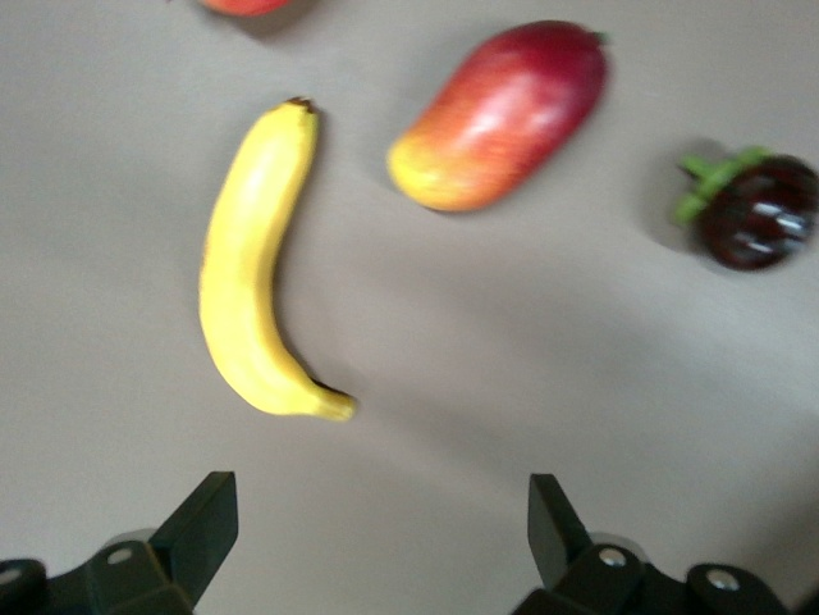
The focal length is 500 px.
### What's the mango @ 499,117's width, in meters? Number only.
0.064

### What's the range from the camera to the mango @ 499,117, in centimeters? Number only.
23.6

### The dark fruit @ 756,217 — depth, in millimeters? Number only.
246

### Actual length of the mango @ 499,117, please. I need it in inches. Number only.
4.5

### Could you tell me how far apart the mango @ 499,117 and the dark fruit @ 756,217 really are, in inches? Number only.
5.5

